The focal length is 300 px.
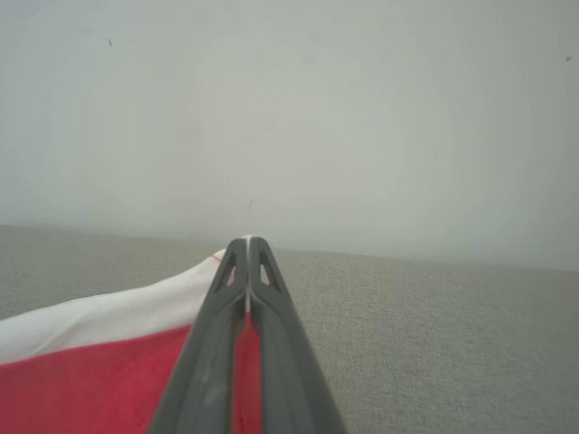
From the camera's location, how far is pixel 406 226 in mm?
477

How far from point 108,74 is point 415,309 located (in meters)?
0.520

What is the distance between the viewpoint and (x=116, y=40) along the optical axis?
415 millimetres

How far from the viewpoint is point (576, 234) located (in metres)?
0.451

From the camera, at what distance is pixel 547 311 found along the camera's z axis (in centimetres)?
26.2

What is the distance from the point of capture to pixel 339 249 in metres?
0.506

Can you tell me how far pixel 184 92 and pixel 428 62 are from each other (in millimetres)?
331

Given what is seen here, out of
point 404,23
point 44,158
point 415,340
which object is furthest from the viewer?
point 44,158

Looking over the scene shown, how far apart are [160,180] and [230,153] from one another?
0.137 metres

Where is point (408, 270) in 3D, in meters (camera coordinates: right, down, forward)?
(0.128, 0.058, 0.325)

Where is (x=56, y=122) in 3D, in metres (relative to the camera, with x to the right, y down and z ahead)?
(-0.401, -0.166, 0.471)

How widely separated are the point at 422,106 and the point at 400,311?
0.927ft

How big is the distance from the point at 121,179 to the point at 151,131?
113 mm

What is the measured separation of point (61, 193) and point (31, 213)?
105 mm

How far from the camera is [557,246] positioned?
46.1 centimetres

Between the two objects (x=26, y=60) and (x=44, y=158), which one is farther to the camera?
(x=44, y=158)

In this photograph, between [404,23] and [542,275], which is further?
[404,23]

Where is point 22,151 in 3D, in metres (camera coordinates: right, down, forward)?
(-0.500, -0.126, 0.500)

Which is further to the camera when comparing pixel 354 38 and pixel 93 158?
pixel 93 158

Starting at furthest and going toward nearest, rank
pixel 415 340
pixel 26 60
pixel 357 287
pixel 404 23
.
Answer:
pixel 26 60 → pixel 404 23 → pixel 357 287 → pixel 415 340

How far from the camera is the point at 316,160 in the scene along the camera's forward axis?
0.454 metres

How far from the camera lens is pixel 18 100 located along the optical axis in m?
0.463

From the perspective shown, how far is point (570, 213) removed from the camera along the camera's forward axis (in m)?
0.441
